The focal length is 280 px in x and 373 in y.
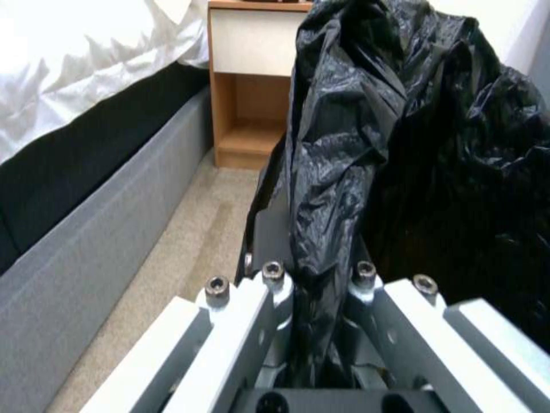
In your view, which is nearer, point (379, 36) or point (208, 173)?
point (379, 36)

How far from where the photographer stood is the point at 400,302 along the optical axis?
7.8 centimetres

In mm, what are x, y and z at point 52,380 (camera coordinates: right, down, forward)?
(-373, 221, 464)

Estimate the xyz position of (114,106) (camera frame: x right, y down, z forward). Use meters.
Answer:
(-0.352, -0.164, 0.611)

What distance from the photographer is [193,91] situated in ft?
3.45

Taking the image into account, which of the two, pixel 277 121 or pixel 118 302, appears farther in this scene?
pixel 277 121

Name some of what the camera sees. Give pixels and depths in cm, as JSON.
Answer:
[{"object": "black liner bag", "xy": [337, 172], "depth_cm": 10.4}]

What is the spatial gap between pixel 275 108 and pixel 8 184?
102.5 centimetres

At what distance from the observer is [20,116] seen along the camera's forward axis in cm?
35.5

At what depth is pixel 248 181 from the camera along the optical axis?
41.85 inches

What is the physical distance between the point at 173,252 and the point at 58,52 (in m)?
0.45

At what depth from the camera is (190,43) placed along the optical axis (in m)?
0.78

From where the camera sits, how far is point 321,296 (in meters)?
0.09

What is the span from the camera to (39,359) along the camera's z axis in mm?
437

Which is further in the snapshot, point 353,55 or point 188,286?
point 188,286

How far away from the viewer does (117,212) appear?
23.96 inches

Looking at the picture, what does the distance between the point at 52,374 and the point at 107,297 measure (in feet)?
0.47

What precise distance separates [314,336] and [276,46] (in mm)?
910
